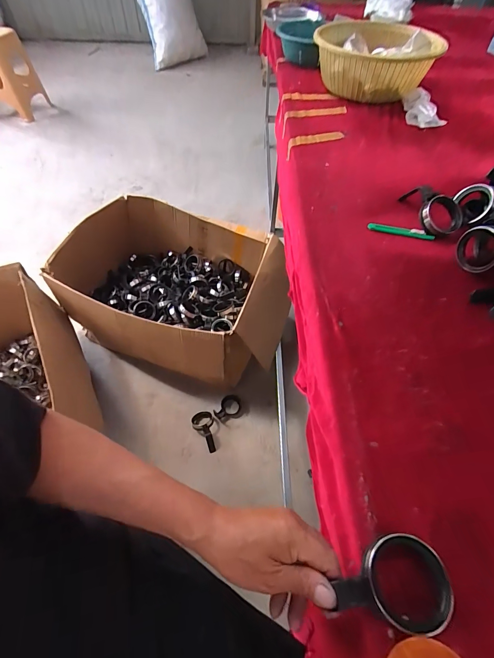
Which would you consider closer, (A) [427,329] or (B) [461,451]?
(B) [461,451]

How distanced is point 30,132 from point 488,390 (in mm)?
2888

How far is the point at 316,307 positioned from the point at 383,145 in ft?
1.766

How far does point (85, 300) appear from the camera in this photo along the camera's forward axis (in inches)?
36.32

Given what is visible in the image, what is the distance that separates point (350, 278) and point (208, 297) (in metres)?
0.659

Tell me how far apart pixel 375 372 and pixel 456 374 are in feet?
0.355

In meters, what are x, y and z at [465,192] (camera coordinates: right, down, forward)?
(0.405, -0.253, 0.595)

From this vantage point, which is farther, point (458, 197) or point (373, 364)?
point (458, 197)

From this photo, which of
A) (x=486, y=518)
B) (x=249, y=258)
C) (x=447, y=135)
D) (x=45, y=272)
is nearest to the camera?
(x=486, y=518)

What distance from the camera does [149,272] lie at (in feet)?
4.131

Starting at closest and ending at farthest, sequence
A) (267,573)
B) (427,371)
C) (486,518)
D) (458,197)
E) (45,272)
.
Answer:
1. (267,573)
2. (486,518)
3. (427,371)
4. (458,197)
5. (45,272)

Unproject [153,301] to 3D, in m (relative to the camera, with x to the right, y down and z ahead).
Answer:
(-0.326, -0.095, 1.118)

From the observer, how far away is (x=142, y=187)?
1823 mm

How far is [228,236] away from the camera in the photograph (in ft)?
4.005

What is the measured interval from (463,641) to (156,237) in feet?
4.363

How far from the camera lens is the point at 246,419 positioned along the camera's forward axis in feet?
3.596

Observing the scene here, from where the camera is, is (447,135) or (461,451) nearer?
(461,451)

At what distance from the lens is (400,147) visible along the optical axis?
2.552 ft

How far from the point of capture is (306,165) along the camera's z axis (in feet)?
2.393

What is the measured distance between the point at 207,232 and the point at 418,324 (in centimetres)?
93.7

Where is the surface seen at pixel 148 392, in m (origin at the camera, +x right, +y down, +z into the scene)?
(-0.347, 0.221, 1.126)

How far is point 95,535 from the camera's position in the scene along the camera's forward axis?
38.4 cm

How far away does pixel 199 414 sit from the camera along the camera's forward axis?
42.53 inches
